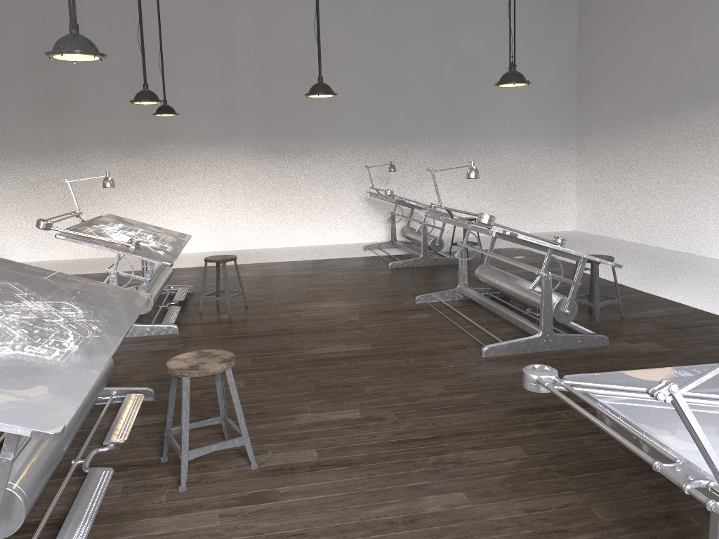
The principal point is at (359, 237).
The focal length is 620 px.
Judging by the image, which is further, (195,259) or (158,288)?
(195,259)

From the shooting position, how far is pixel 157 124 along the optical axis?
983 cm

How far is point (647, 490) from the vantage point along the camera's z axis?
2616 millimetres

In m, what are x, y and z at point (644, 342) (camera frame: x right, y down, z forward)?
(2.12, 0.79, 4.62)

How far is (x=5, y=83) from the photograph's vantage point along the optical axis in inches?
368

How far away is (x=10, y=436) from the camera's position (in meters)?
2.07

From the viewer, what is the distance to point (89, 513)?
8.02 feet

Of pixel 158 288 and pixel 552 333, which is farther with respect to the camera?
pixel 158 288

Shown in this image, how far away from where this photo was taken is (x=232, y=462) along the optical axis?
9.79 feet

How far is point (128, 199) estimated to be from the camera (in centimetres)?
988

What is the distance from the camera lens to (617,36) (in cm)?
983

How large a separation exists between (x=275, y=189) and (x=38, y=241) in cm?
376

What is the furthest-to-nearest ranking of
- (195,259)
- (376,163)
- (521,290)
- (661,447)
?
(376,163) → (195,259) → (521,290) → (661,447)

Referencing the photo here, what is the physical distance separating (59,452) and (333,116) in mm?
8351

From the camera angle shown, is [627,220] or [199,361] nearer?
[199,361]

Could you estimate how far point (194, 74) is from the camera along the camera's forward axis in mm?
9846

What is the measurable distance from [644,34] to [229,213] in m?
6.93

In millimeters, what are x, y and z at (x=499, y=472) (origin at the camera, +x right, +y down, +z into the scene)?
(631, 1062, 2801)

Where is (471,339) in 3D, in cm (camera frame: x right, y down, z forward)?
(87, 80, 485)

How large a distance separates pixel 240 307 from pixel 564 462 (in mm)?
3929

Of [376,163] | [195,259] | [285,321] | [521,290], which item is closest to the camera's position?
[521,290]

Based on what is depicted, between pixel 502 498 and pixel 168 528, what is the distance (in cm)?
136

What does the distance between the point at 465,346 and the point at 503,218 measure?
6.78 m
